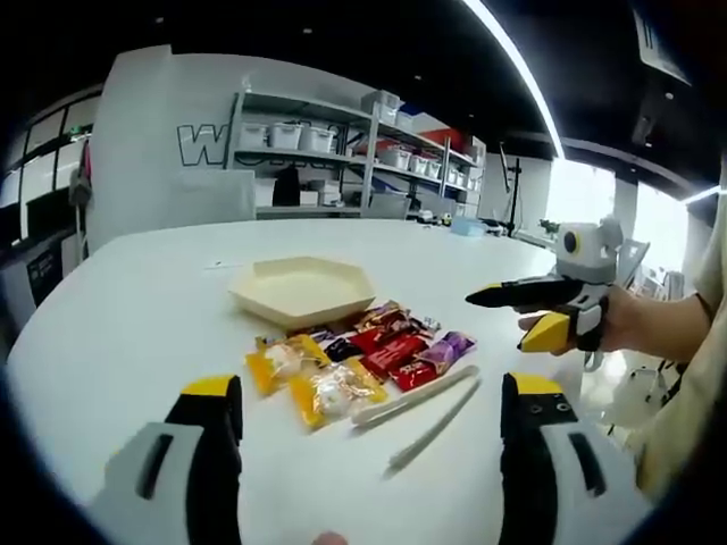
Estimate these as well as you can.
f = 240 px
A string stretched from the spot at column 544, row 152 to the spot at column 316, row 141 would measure 15.8 ft.
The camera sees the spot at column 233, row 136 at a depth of 5.1 ft.
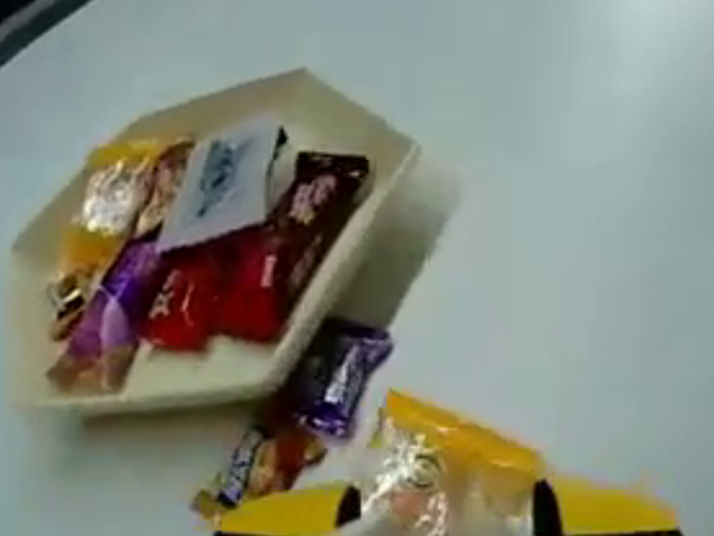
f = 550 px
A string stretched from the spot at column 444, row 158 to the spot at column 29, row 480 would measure 0.8 ft.
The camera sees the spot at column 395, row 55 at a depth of 1.1 ft.
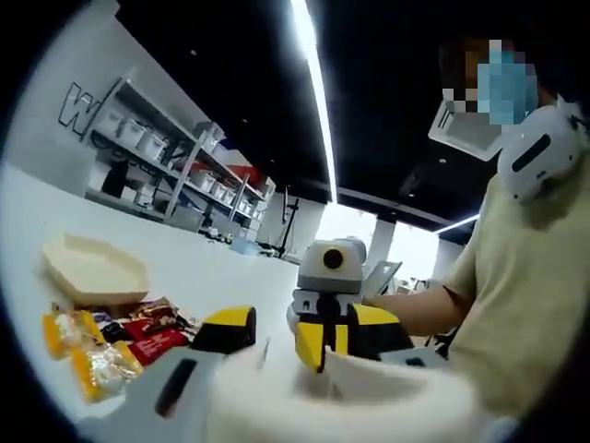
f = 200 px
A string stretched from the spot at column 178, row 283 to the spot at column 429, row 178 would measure 12.8 ft.
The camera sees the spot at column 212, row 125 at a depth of 7.8 ft.
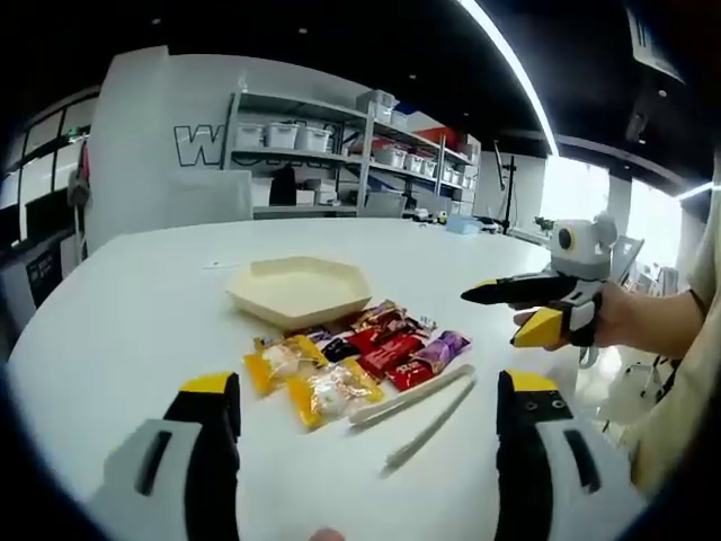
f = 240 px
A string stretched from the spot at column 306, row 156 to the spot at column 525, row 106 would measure 11.2 ft.
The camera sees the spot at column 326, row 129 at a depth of 8.4 ft.
